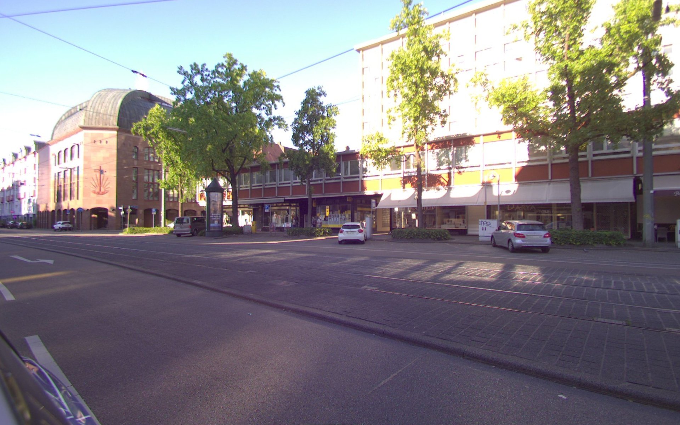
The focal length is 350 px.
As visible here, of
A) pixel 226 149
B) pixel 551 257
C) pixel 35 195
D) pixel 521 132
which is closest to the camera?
pixel 551 257

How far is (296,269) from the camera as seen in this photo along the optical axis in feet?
32.7

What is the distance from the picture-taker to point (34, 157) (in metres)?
75.3

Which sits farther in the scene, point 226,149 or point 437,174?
point 226,149

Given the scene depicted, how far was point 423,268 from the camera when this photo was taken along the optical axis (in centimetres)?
981

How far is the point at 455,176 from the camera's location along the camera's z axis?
28353 mm

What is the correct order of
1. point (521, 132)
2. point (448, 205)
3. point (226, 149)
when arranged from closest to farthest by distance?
point (521, 132) < point (448, 205) < point (226, 149)

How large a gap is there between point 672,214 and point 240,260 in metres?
26.0

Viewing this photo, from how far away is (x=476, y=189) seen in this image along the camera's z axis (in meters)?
27.4

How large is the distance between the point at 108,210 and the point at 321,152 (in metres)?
43.3

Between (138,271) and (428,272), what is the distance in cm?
782

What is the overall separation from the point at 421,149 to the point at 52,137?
73.8 m

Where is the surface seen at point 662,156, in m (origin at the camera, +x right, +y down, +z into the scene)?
(19.32, -3.15, 20.80)

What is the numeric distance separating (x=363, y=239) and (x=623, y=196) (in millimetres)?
15815

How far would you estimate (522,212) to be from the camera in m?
31.6

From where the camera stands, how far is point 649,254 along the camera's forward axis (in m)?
16.0

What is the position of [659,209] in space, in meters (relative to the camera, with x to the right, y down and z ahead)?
(20.42, -0.08, 22.18)

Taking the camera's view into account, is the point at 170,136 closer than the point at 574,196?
No

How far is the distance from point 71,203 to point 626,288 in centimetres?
7336

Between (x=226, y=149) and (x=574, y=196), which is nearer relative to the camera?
(x=574, y=196)

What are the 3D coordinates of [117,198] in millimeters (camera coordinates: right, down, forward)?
(-35376, -2091, 57538)

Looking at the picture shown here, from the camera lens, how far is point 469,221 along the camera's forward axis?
29.6m

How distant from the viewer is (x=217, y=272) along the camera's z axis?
939cm
